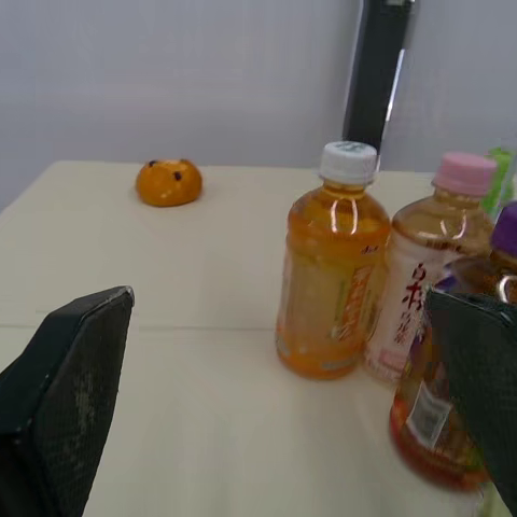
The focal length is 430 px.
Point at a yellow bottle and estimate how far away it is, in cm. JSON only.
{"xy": [339, 226], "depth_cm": 23.6}
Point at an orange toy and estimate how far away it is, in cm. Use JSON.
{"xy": [167, 182], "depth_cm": 51.8}
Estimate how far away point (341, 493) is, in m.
0.226
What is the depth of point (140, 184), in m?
0.525
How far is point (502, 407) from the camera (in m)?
0.074
